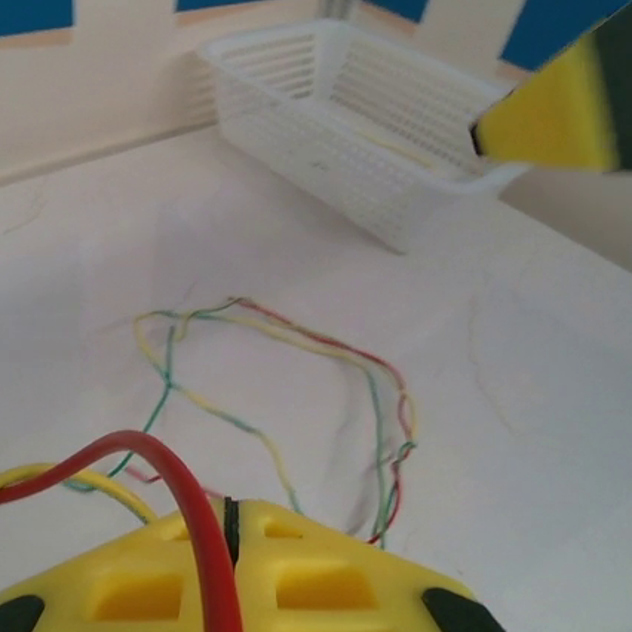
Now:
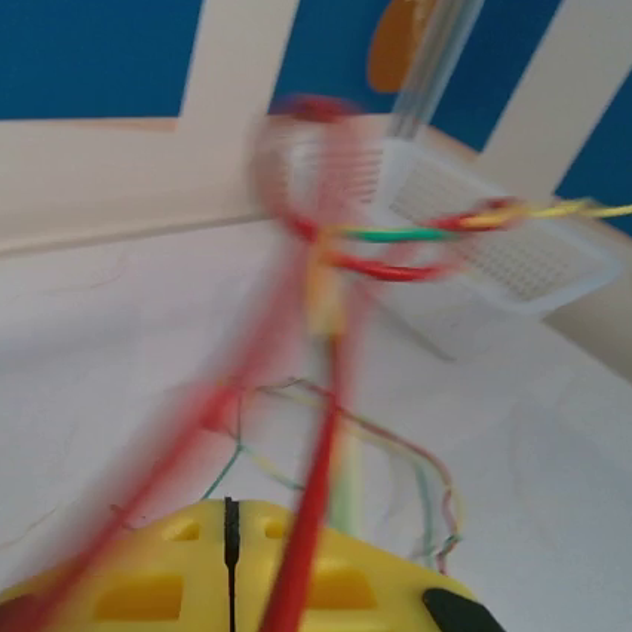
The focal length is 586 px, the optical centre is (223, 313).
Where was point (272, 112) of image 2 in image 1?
[181, 7]
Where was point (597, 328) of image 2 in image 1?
[554, 199]
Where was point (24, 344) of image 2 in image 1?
out of view
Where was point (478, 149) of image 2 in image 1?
[416, 19]
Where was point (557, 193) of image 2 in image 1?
[502, 57]
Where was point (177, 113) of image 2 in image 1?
[71, 22]
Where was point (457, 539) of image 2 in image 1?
[413, 444]
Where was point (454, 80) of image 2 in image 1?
out of view
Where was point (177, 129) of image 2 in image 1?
[74, 40]
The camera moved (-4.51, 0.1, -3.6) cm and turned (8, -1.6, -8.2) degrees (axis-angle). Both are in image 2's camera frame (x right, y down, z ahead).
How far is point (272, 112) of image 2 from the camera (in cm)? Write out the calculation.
Match in image 1: (181, 7)
Lens distortion: small
Without the rotation = (181, 7) rotated by (-8, 1.6, 8.2) degrees = (235, 103)
Disparity in x = 235 - 272 = -37 px
Pixels from centre = 235 - 223 = 12 px
Depth = (focal length * move right - pixels from centre * move ahead) / disparity = (586 * (-4.51) - 12 * (-3.6)) / (-37) = (-2642.86 - (-43.2)) / (-37) = -2599.66 / (-37) = 70.3 cm
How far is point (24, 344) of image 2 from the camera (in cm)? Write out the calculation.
Match in image 1: out of view, so can't triangulate
Depth: about 48.5 cm
